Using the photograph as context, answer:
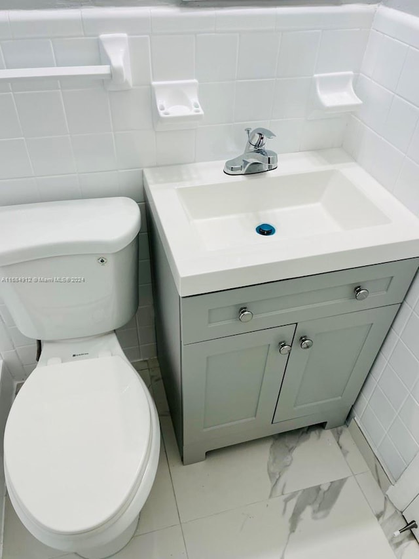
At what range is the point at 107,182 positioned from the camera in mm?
1216

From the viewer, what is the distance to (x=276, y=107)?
1.20m

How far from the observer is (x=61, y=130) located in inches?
42.9

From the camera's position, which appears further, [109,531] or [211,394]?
[211,394]

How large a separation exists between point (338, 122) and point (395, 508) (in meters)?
1.20

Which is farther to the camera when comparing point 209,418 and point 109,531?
point 209,418

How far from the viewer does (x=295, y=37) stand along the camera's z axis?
3.58 ft

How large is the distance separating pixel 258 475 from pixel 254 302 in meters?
0.71

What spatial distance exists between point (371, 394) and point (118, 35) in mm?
1241

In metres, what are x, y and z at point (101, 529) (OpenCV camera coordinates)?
(-0.23, 0.53, 0.91)

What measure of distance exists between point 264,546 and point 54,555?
1.97ft

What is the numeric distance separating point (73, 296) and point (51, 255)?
0.15 meters

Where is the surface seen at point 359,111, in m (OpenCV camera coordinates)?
(0.43, -0.48, 1.24)

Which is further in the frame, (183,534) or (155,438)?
(183,534)

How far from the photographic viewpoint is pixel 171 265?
98 centimetres

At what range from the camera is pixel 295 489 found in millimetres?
1388

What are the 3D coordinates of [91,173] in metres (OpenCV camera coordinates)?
(-0.32, -0.29, 1.18)

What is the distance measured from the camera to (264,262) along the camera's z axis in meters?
0.94

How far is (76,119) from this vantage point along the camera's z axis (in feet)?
3.55

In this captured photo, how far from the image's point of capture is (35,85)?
101 centimetres

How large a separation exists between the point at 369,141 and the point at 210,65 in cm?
48
